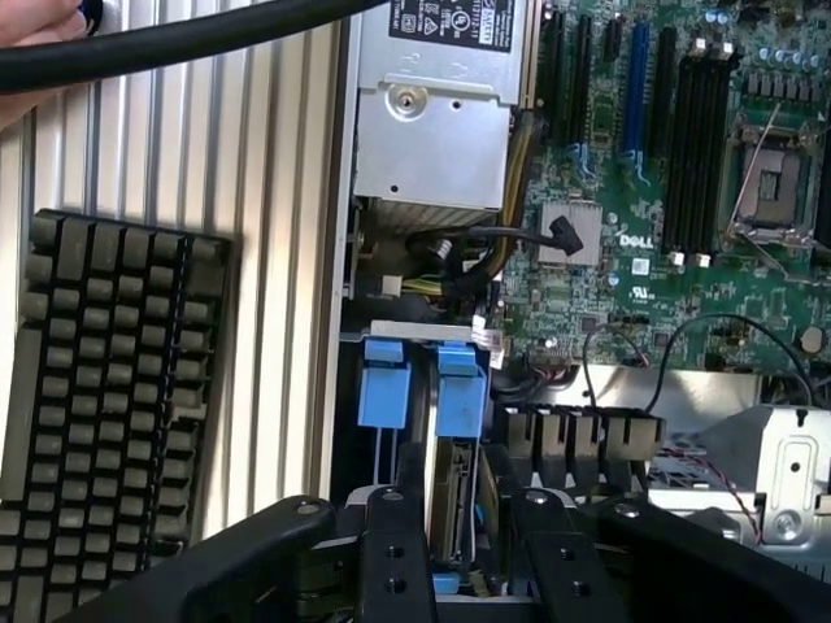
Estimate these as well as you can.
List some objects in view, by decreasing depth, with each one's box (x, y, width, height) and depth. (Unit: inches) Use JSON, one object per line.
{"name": "green motherboard", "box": [496, 0, 335, 371], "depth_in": 14.7}
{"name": "black keyboard", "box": [0, 210, 231, 413], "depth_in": 13.1}
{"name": "silver power supply", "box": [354, 0, 172, 212], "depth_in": 8.1}

